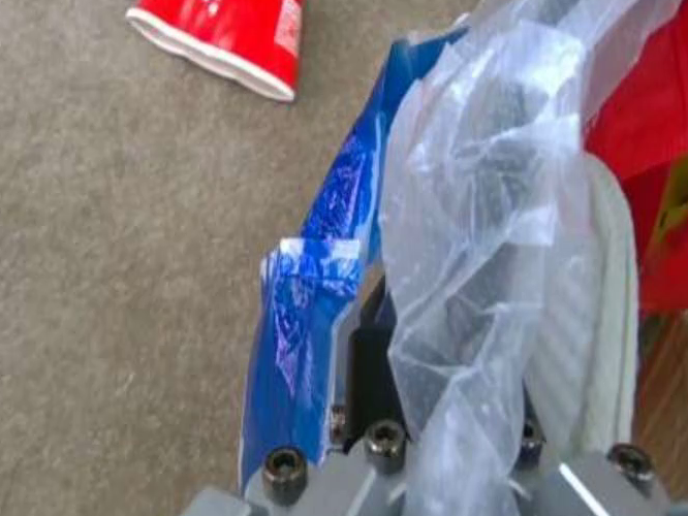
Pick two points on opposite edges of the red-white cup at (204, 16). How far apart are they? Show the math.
Physical span ≈ 15.4 cm
Edge pixels: (129, 9), (301, 25)
Apparent span = √((301 − 129)² + (25 − 9)²) = 173 px
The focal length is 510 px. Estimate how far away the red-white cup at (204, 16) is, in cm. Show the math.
Distance = focal length × physical span ÷ apparent span = 510 × 15.4 ÷ 173 = 45.4 cm
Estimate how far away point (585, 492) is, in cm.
7.9
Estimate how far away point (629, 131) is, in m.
0.116
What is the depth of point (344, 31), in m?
0.513
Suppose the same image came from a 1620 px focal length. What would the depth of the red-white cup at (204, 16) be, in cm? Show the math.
Distance = focal length × physical span ÷ apparent span = 1620 × 15.4 ÷ 173 = 144.2 cm
